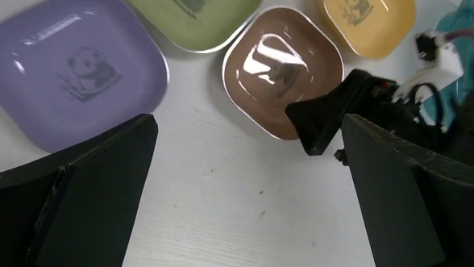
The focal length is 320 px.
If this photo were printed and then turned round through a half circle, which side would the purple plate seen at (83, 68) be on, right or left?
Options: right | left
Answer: right
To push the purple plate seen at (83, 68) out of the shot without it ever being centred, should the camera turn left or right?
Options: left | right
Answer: right
